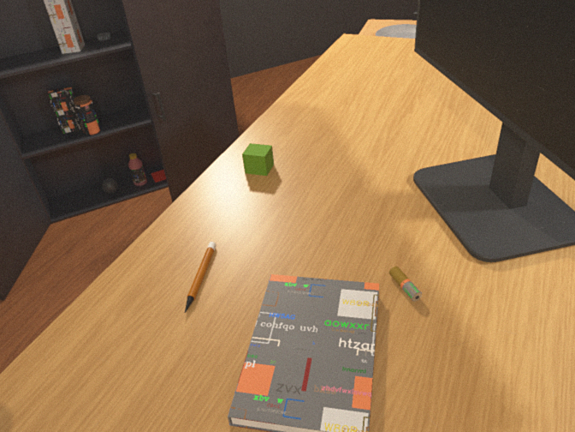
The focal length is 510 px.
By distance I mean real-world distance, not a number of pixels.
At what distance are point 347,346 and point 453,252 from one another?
0.714ft

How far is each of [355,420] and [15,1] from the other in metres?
1.938

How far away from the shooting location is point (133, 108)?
2.188m

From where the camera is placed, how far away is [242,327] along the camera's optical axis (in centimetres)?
59.8

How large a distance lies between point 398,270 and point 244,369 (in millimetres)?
228

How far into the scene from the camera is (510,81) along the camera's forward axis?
0.643 meters

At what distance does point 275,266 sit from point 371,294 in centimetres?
13.8

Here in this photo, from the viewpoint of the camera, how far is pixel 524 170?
68.1 centimetres

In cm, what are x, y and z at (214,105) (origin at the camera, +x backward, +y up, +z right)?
(-208.2, 44.9, -29.9)

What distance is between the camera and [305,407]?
19.42 inches

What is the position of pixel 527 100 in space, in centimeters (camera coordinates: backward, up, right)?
(-61.8, 13.7, 28.7)

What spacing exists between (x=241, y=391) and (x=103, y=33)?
183.6 centimetres

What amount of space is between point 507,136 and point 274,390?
452 millimetres

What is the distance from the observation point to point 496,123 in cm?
92.9

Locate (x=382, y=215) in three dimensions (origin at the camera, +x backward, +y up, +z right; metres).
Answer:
(-0.744, 0.001, 0.138)

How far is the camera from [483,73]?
0.697 m

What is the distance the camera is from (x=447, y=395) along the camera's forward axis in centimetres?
51.1

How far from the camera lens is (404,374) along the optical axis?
1.751 ft
